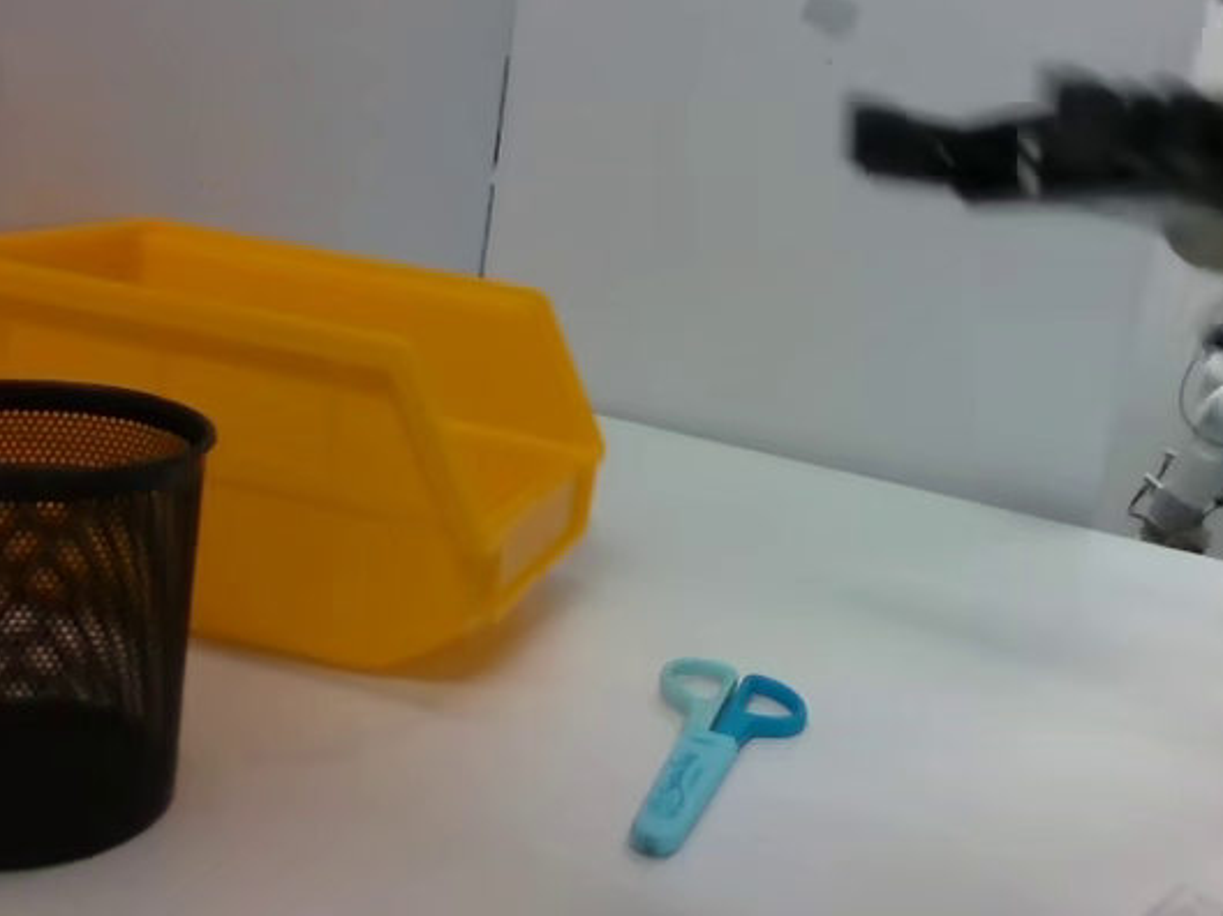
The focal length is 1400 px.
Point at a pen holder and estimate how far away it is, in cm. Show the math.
Position in the image: (38, 665)
Edges: (79, 385), (79, 859)
Apparent size = 859 - 385 = 474 px
Physical size ~ 12.8 cm
Depth = focal length * physical size / apparent size = 1400 * 12.8 / 474 = 37.8 cm
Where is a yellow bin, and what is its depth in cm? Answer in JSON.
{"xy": [292, 477], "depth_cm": 46.7}
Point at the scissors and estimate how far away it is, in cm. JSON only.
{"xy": [708, 750], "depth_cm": 45.0}
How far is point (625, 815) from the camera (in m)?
0.421
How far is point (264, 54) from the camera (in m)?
0.663
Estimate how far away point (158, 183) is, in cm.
61.3
